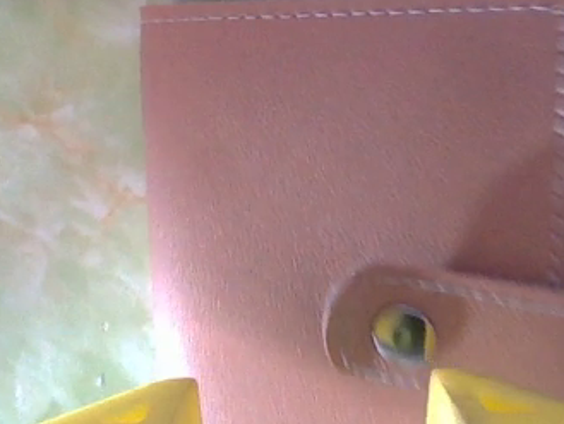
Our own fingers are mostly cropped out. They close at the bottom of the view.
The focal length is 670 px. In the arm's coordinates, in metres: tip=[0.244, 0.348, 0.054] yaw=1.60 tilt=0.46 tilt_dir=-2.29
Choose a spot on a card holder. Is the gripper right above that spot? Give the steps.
Card holder: pixel (348, 196)
Going straight down, the gripper lands at: (357, 341)
Gap right in the image ≈ -0.001 m
Gap up in the image ≈ 0.024 m
Image right, in the arm's axes = (cos(yaw), sin(yaw)) = (cos(1.60), sin(1.60)) = (-0.029, 1.000)
Image up, in the arm's axes = (-sin(yaw), cos(yaw)) = (-1.000, -0.029)
Move = gap right · image right + gap up · image up = -0.001 · (-0.029, 1.000) + 0.024 · (-1.000, -0.029) = (-0.024, -0.002) m
New position = tip + move = (0.244, 0.348) + (-0.024, -0.002) = (0.220, 0.346) m
Distance to move = √((-0.024)² + (-0.002)²) = 0.024 m
Lined up (within 0.02 m)? 0.024 ≥ 0.02, so no
